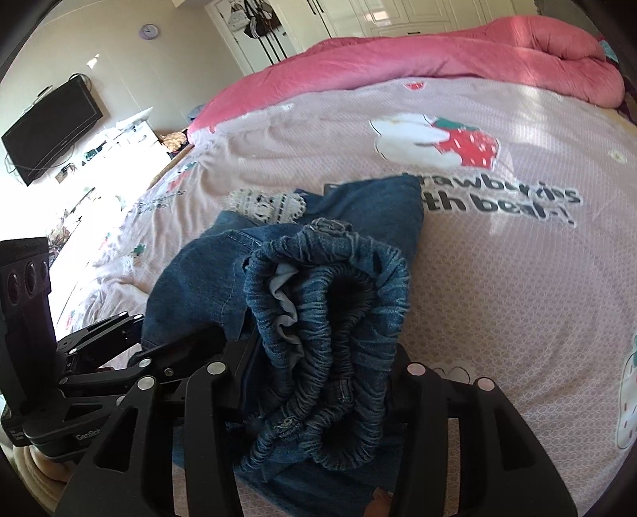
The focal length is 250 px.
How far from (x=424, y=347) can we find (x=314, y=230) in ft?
0.280

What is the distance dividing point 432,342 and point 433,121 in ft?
0.861

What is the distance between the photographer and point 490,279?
0.118 m

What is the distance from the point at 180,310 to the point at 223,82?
319.7 cm

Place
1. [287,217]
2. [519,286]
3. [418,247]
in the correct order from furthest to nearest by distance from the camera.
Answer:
[287,217] → [418,247] → [519,286]

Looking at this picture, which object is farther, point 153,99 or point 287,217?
point 153,99

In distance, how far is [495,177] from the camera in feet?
0.531

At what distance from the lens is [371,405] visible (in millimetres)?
69

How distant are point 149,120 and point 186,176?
1.824m

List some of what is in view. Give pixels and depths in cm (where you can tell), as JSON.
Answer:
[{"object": "TV", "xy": [52, 127]}, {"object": "gathered elastic waistband", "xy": [339, 313], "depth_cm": 8.4}]

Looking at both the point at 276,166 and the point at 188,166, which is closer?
the point at 276,166

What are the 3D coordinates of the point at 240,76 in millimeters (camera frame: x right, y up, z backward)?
(-1011, 2476, -2443)

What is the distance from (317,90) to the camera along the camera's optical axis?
0.481 m

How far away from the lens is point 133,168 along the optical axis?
1156mm

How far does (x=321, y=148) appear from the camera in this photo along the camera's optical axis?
293 millimetres

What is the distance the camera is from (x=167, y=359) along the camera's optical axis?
98mm

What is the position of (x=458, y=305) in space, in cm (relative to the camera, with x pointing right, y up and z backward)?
(8.0, -2.4, -11.9)

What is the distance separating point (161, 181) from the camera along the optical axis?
2.023 ft
